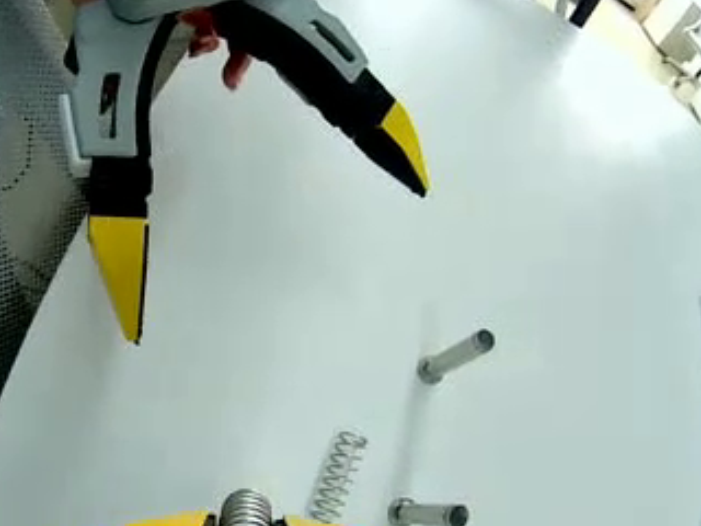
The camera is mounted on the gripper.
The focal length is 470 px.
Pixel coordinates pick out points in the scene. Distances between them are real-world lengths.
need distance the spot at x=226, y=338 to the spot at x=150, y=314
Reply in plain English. From the spot at x=226, y=338 to the spot at x=150, y=314 it is 4.4 centimetres.
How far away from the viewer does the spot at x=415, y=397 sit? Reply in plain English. The spot at x=415, y=397 lies at roughly 25.8 centimetres from the camera.
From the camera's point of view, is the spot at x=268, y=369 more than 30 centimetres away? Nope.
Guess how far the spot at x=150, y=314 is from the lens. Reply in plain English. Relative to the camera, the spot at x=150, y=314 sits at a depth of 22.9 centimetres.
